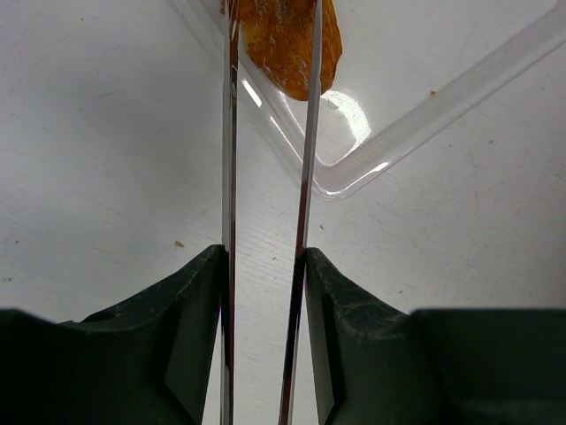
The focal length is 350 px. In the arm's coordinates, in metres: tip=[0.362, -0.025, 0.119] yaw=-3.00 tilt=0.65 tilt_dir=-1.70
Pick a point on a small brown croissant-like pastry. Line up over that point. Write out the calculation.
Small brown croissant-like pastry: pixel (287, 40)
Going straight down, the gripper lands at: (241, 201)
Offset right in the image ≈ 0.029 m
Offset up in the image ≈ 0.103 m
Image right, in the arm's axes = (cos(yaw), sin(yaw)) = (cos(-3.00), sin(-3.00)) = (-0.990, -0.141)
Image up, in the arm's axes = (-sin(yaw), cos(yaw)) = (0.141, -0.990)
Move = offset right × image right + offset up × image up = 0.029 × (-0.990, -0.141) + 0.103 × (0.141, -0.990) = (-0.014, -0.106) m
Goal = tip + move = (0.362, -0.025) + (-0.014, -0.106) = (0.348, -0.131) m
Distance to move = √((-0.014)² + (-0.106)²) = 0.107 m
Lined up to begin with (within 0.02 m)? 0.107 ≥ 0.02, so no
